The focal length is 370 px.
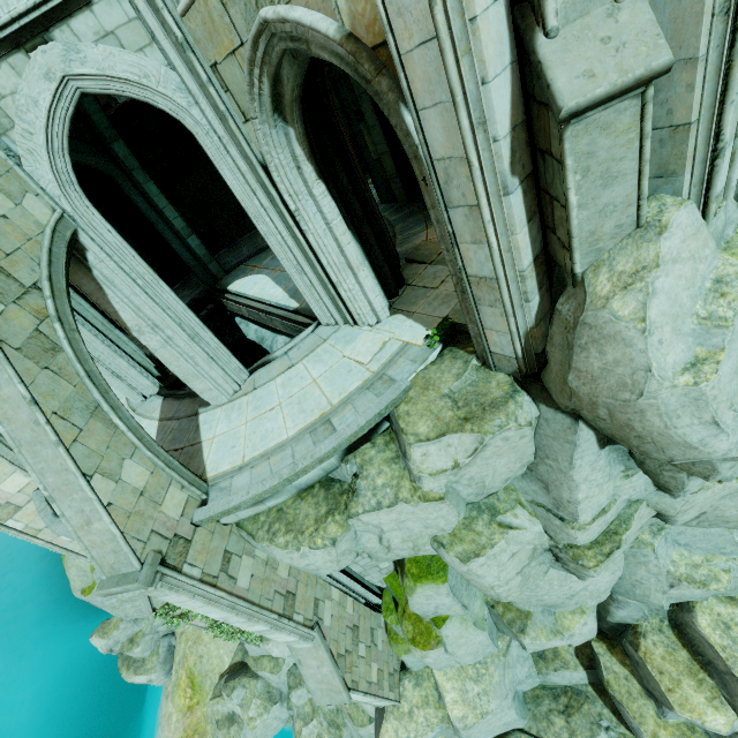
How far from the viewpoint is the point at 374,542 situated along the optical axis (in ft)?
21.9

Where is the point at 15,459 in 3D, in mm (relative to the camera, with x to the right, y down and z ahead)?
(-8755, 2242, 9141)

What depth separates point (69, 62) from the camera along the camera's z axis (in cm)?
524

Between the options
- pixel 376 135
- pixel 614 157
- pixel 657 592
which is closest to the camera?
pixel 614 157

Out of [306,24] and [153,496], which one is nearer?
[306,24]

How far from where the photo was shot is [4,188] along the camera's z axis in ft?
17.3

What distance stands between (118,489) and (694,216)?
7791 mm

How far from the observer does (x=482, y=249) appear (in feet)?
14.2

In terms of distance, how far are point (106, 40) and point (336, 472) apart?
7.56 m

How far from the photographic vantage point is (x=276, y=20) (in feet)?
12.9

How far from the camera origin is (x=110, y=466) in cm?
541

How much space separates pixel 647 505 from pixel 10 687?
40357mm

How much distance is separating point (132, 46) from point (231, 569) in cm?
864

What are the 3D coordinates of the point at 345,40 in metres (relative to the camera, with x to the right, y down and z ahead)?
(-0.23, -3.19, 3.59)

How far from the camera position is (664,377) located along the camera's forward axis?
358cm

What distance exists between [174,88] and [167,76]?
0.15 metres

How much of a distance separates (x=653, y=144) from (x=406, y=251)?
6.65 meters

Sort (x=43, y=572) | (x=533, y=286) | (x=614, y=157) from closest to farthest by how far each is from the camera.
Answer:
(x=614, y=157), (x=533, y=286), (x=43, y=572)

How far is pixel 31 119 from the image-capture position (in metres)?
5.39

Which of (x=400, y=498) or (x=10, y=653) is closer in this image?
(x=400, y=498)

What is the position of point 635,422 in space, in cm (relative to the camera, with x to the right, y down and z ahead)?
(293, 59, 405)

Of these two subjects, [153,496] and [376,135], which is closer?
[153,496]

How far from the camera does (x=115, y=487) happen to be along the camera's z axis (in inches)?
212
